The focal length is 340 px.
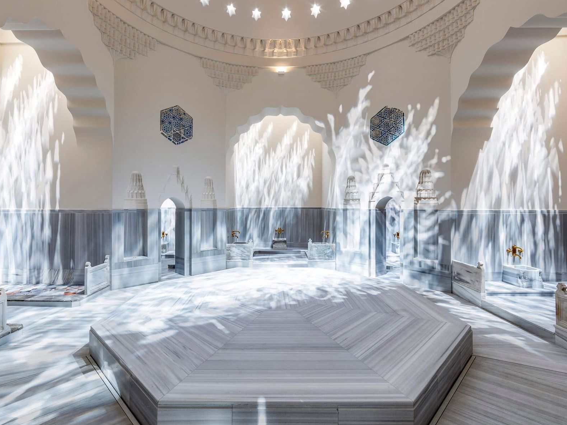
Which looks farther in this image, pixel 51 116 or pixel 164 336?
pixel 51 116

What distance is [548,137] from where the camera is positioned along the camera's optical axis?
6406 mm

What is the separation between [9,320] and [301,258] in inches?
259

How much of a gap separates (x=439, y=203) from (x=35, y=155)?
25.8 ft

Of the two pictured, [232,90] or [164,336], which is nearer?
[164,336]

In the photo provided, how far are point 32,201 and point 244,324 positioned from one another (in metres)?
5.15

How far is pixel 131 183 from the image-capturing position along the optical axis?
6.79m

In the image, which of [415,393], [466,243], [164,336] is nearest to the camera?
[415,393]

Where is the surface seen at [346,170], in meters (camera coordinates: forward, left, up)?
(8.18, -1.55, 1.04)

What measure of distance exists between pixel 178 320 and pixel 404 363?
9.24ft

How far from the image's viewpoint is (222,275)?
7.56 m

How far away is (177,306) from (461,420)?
12.6 feet

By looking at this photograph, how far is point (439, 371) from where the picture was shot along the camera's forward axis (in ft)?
10.2

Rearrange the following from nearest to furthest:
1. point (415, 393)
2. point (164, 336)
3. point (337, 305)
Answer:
point (415, 393)
point (164, 336)
point (337, 305)

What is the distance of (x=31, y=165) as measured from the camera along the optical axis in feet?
21.6

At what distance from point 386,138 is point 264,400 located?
236 inches

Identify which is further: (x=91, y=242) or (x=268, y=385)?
(x=91, y=242)

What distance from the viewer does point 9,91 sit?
6.57m

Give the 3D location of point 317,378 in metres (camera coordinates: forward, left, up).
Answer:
(2.98, -0.30, -1.45)

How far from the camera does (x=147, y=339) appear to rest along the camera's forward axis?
12.6 ft

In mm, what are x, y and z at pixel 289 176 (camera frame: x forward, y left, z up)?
(11186, -203, 1218)

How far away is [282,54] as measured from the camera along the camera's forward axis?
860cm

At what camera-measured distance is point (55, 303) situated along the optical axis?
556 centimetres
